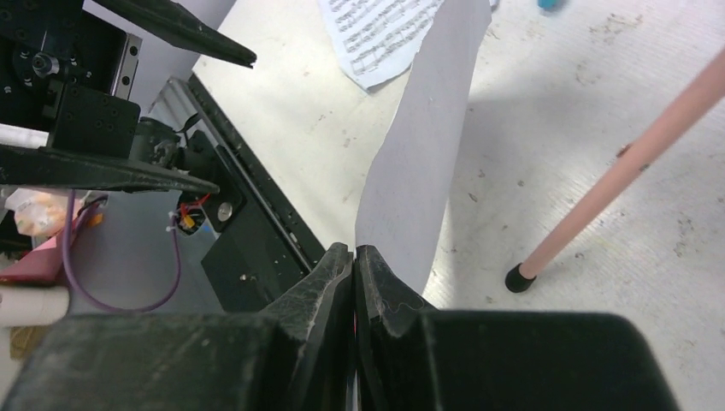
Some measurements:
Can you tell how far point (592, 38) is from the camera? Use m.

~0.331 m.

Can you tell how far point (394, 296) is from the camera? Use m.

~0.090 m.

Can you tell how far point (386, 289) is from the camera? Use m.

~0.094 m.

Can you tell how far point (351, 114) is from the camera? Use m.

~0.465 m.

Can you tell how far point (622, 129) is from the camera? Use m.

~0.302 m.

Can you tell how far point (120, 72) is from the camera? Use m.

~0.235 m.

